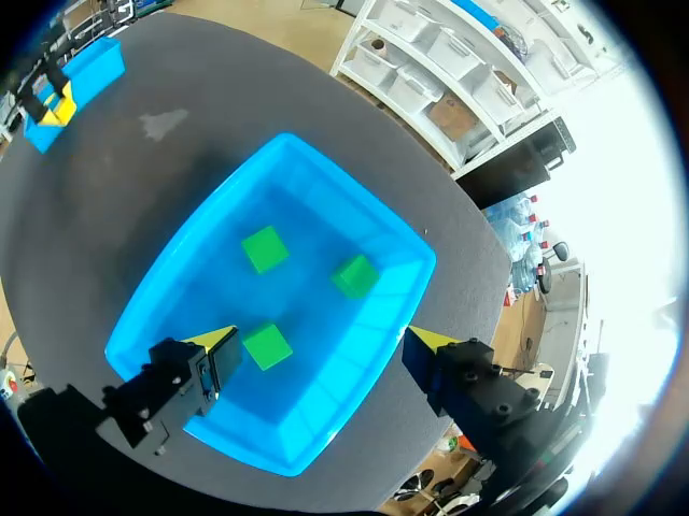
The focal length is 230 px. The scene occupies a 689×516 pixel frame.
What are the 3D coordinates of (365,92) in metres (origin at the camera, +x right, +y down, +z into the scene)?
(0.233, -1.094, 1.279)

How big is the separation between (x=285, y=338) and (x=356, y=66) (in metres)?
1.62

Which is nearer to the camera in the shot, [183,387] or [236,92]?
[183,387]

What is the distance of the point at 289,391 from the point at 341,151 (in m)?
0.27

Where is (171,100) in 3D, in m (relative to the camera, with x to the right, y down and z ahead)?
(-0.220, -0.209, 0.202)

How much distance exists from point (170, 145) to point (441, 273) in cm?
36.9

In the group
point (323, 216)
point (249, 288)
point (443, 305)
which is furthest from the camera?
point (443, 305)

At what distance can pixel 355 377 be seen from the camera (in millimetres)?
150

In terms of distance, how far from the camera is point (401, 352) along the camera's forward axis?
0.751 feet

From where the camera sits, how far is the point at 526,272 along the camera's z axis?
101.9cm

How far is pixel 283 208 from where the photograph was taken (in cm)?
21.5

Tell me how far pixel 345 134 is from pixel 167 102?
0.26 meters

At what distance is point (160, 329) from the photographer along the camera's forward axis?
0.15 m

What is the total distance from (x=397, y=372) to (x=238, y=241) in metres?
0.22

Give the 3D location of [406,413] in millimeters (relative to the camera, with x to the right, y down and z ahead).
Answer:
(92, 200, 217)

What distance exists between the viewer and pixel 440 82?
3.362ft

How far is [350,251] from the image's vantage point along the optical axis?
0.23 m

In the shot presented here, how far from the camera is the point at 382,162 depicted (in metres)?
0.27

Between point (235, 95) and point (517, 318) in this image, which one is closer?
point (235, 95)

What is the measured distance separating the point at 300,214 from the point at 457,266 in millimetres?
218

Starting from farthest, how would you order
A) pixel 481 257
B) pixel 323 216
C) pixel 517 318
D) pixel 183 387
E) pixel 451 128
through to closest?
1. pixel 517 318
2. pixel 451 128
3. pixel 481 257
4. pixel 323 216
5. pixel 183 387

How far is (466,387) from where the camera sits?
0.05 meters

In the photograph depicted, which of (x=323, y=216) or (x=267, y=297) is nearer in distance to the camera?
(x=267, y=297)
